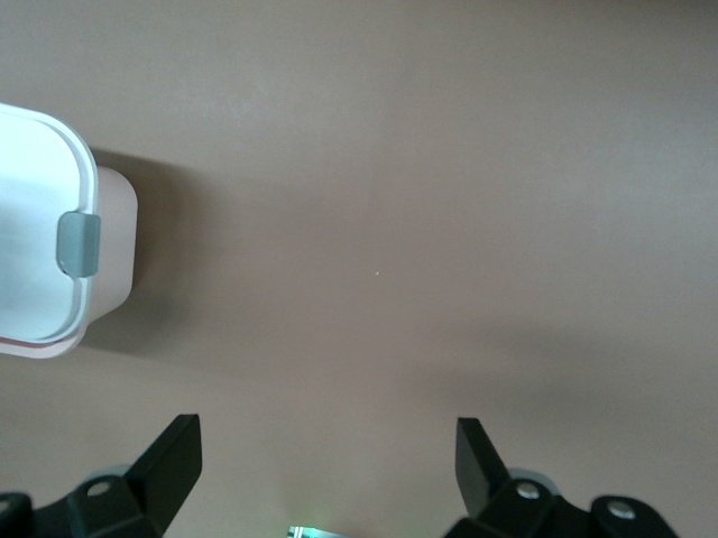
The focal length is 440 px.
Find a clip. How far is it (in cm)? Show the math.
Position in the image: (76, 243)
Edge pixels: (78, 212), (78, 277)
Apparent size = 277 - 212 = 65 px
Real size: about 6.7 cm
Distance = focal length * real size / apparent size = 440 * 6.7 / 65 = 45.4 cm
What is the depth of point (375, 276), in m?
0.58
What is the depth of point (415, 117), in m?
0.54
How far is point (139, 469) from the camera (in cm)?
11.6
